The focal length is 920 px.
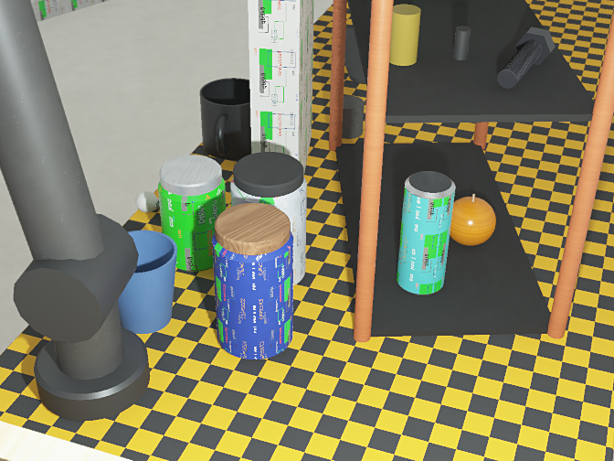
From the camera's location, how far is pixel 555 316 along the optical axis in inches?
37.87

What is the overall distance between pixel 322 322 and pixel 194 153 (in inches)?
16.09

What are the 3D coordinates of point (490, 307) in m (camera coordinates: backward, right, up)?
(-1.006, 0.201, -0.085)

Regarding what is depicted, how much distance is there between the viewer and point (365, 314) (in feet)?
3.100

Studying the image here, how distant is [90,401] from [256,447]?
15.9 centimetres

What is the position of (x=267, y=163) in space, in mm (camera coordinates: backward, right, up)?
(-994, -43, 73)

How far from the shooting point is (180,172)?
3.346 feet

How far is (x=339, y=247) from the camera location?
1.110 metres

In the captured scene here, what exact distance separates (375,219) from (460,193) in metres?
0.350

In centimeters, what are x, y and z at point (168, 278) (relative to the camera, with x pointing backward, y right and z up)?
(-94.3, -14.2, -4.9)

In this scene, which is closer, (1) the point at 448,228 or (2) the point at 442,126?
(1) the point at 448,228

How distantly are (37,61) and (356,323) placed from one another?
0.423 metres

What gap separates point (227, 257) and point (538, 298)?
0.368m

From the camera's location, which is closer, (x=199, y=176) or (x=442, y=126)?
(x=199, y=176)

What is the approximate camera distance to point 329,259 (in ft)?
3.574

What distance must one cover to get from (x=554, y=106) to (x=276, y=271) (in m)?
0.302

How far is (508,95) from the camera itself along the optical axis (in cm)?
86.6

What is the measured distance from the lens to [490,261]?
107.8 centimetres

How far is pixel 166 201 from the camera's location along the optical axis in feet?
3.333

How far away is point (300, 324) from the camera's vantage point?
0.990 m
